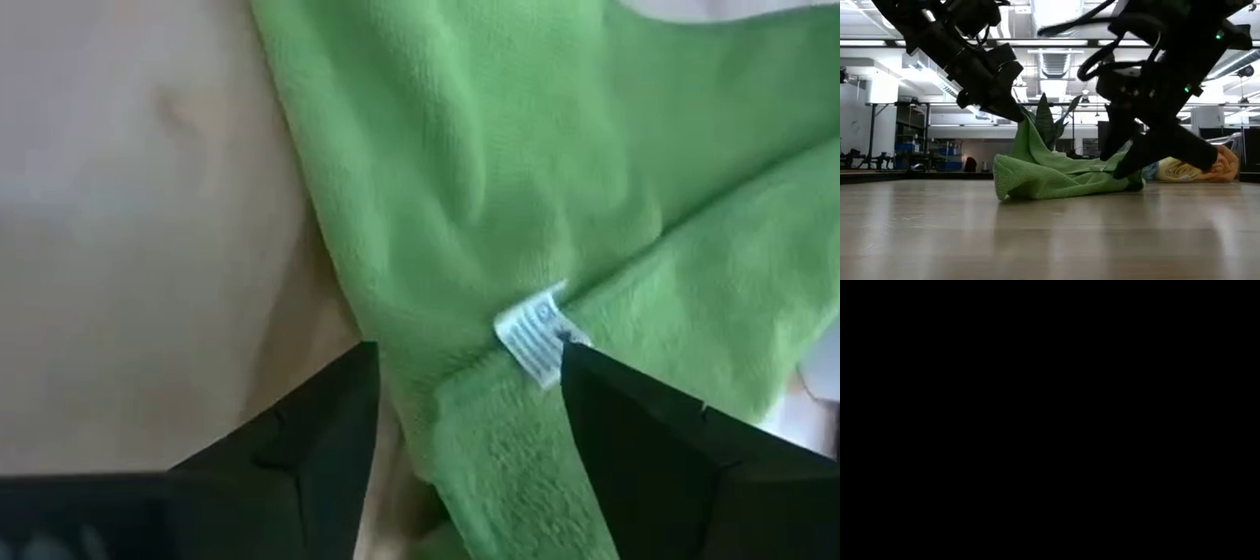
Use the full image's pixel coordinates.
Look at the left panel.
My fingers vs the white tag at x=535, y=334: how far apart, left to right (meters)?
right: 0.014 meters
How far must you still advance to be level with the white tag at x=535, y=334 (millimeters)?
15 millimeters
